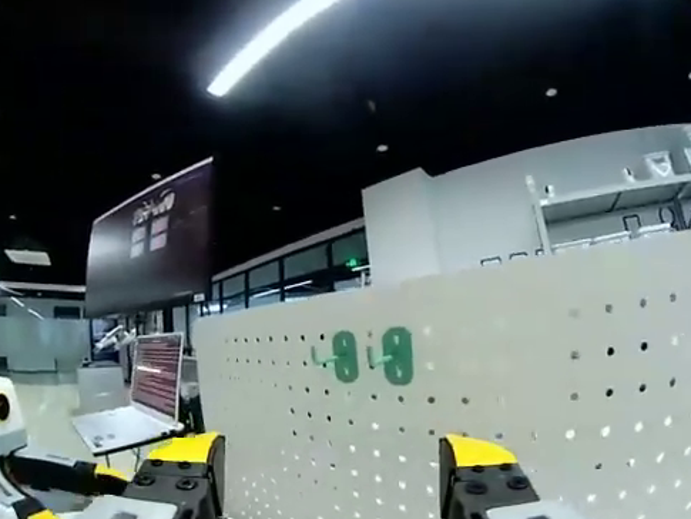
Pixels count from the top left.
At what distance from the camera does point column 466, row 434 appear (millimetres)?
Roughly 172 millimetres
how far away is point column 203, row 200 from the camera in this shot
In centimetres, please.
Roughly 63.2 centimetres
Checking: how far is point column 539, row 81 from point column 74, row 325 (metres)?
Roughly 6.902 metres
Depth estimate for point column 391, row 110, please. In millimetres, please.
Roughly 2219 millimetres
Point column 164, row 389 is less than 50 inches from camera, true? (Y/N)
Y
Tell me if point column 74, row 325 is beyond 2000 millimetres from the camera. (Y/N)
Y
